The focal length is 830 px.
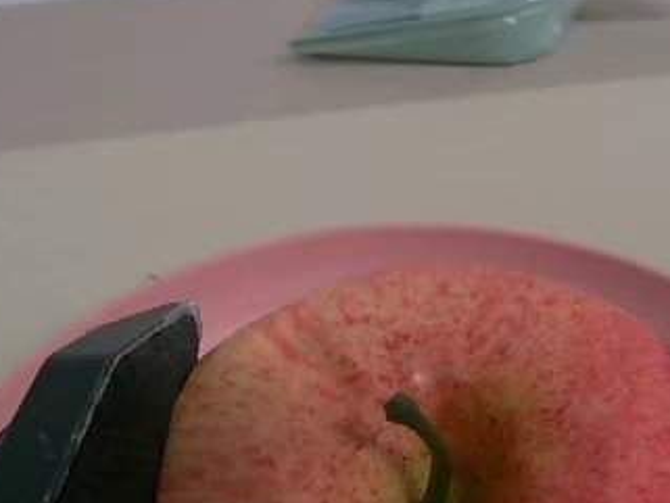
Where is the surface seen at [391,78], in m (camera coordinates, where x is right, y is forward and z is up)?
(0.025, 0.362, 0.076)

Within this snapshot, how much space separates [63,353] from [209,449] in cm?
1.7

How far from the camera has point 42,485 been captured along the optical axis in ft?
0.20

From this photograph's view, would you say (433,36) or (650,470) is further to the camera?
(433,36)

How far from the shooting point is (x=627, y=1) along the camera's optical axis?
428 mm

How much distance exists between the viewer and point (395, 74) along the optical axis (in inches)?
14.41

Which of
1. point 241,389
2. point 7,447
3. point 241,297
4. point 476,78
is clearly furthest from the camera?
point 476,78

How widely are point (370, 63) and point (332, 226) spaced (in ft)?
0.47

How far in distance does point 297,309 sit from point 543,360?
28 mm

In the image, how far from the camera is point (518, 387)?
3.30 inches

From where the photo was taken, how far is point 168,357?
8.9 cm

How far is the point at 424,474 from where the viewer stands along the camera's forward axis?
8.2 cm

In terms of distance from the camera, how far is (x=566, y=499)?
0.237 feet

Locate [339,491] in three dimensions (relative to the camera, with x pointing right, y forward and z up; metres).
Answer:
(0.000, 0.077, -0.023)

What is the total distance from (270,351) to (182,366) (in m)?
0.01

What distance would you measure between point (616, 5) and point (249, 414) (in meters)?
0.40

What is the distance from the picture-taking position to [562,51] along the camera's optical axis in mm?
383

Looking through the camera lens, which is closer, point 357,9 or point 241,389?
point 241,389

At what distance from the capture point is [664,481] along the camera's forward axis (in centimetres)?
7.3

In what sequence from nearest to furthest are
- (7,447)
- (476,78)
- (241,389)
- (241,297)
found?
(7,447)
(241,389)
(241,297)
(476,78)

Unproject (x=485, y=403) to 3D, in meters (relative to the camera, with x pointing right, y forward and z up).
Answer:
(0.016, 0.084, -0.016)

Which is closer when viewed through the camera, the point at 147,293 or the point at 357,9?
the point at 147,293

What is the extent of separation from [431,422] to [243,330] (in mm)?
24
